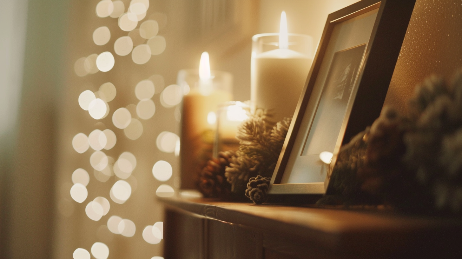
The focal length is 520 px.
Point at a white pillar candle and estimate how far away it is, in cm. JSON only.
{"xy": [279, 69], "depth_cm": 58.9}
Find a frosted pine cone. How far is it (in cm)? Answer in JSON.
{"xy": [258, 189], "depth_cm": 51.2}
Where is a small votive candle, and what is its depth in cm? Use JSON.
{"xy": [229, 126], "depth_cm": 65.6}
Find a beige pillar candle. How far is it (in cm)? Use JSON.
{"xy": [197, 117], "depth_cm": 75.8}
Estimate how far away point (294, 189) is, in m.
0.472
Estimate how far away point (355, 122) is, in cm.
45.2
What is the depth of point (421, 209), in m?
0.382
